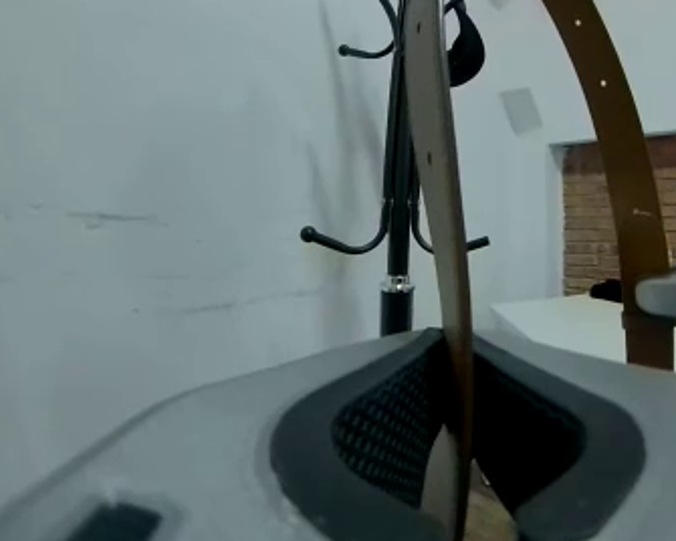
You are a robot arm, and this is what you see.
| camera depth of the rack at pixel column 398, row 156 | 16.6 in. |
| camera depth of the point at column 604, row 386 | 2.3 in. |
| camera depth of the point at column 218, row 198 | 22.5 in. |
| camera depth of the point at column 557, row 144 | 41.3 in. |
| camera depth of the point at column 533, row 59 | 40.3 in. |
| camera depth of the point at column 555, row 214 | 46.2 in. |
